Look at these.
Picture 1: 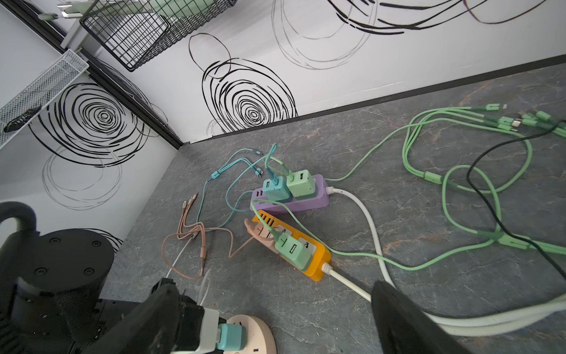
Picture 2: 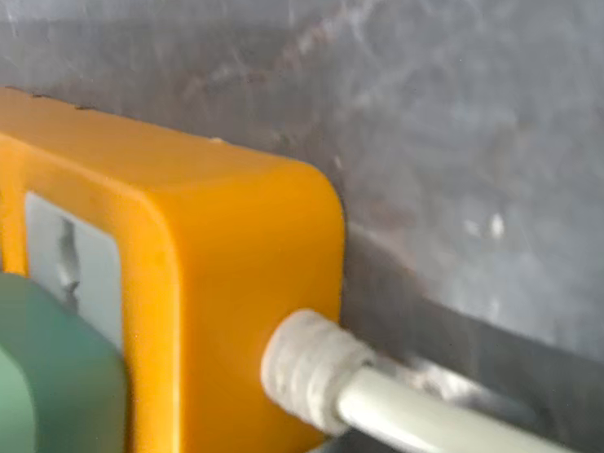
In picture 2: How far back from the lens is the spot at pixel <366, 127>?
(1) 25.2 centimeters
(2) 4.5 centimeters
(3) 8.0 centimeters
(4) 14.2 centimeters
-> (3) 8.0 centimeters
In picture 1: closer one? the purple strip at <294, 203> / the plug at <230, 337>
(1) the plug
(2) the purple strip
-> (1) the plug
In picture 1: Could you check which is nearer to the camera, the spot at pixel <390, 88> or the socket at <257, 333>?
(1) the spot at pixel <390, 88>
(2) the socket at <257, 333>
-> (2) the socket at <257, 333>
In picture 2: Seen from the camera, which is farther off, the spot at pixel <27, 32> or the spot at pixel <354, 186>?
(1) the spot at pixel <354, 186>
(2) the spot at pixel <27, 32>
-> (2) the spot at pixel <27, 32>
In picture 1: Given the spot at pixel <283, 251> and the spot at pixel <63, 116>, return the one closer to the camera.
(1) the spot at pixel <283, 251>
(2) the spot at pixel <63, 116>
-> (1) the spot at pixel <283, 251>
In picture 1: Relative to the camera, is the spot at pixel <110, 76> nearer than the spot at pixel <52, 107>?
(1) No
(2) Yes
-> (1) No
